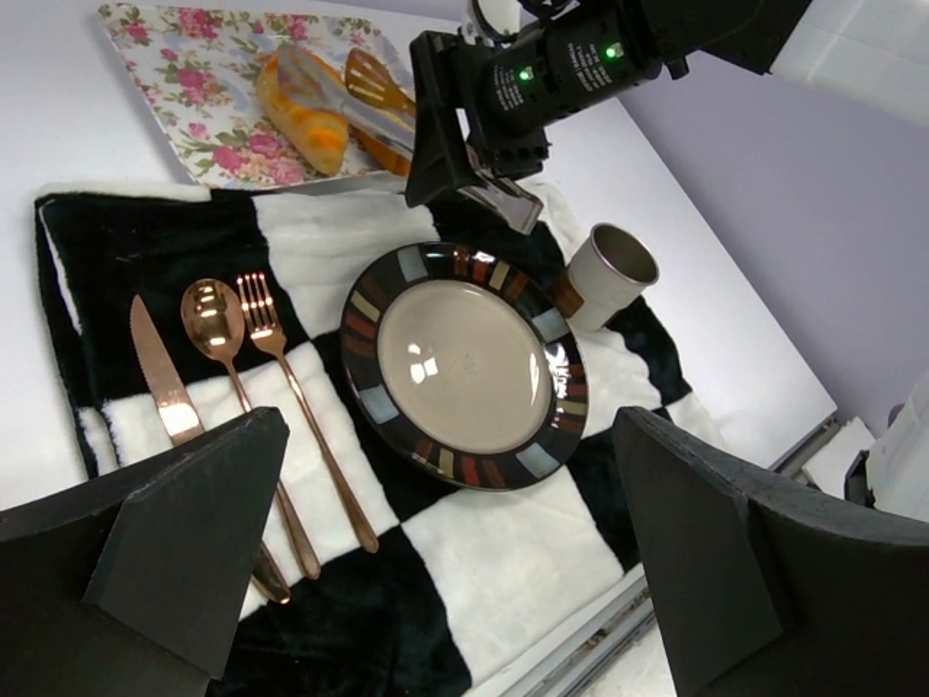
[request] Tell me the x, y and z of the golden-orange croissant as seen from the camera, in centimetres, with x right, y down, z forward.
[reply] (-14.6, -20.9, 49.1)
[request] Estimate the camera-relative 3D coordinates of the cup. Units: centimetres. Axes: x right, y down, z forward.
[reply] (12.5, -7.7, 50.2)
